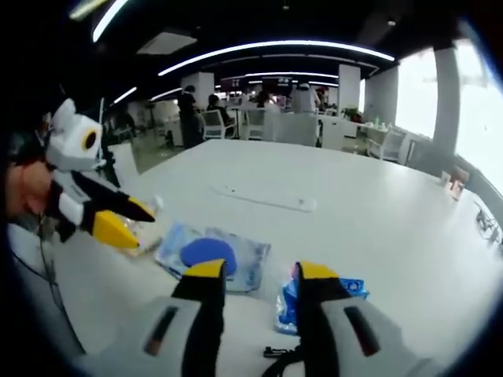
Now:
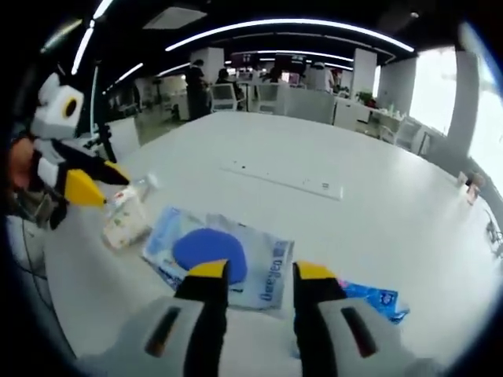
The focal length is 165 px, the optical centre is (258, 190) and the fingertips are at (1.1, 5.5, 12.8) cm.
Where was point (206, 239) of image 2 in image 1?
[205, 246]
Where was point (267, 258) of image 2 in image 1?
[251, 256]
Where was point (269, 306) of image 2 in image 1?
[252, 289]
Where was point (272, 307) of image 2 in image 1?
[253, 289]
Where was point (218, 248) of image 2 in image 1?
[215, 251]
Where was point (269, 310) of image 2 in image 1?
[251, 292]
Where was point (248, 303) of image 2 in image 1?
[237, 288]
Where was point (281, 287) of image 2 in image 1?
[261, 274]
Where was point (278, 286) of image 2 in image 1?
[258, 274]
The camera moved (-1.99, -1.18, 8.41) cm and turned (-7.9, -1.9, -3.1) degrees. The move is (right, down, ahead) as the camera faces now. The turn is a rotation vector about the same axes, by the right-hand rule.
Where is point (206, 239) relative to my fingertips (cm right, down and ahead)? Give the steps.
Same point in image 1: (205, 246)
Lens distortion: small
With the camera's turn undone = (205, 246) rotated by (7.9, 1.9, 3.1) degrees = (210, 219)
Shift in y = 219 − 239 = -20 px
Pixels from centre = 219 − 190 = 29 px
Depth = (focal length × move down − pixels from centre × move ahead) ÷ shift = (165 × (-1.18) − 29 × 8.41) ÷ (-20) = (-194.7 − 243.89) ÷ (-20) = -438.59 ÷ (-20) = 21.9 cm
Right of the camera ≈ -7.4 cm
Down from the camera ≈ 7.0 cm
From the fingertips = (right, down, depth) − fingertips = (-7.4, 7.0, 21.9) − (1.1, 5.5, 12.8) = (-8.5, 1.5, 9.1) cm
Between the fingers? no
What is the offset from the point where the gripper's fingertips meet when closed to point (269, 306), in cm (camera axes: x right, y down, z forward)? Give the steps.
Same point in image 1: (252, 289)
Lens distortion: too large to triangulate
Depth by eye ≈ 14.7 cm
Right of the camera ≈ 1.2 cm
Down from the camera ≈ 12.7 cm
From the fingertips = (right, down, depth) − fingertips = (1.2, 12.7, 14.7) − (1.1, 5.5, 12.8) = (0.1, 7.2, 1.9) cm
Between the fingers? no
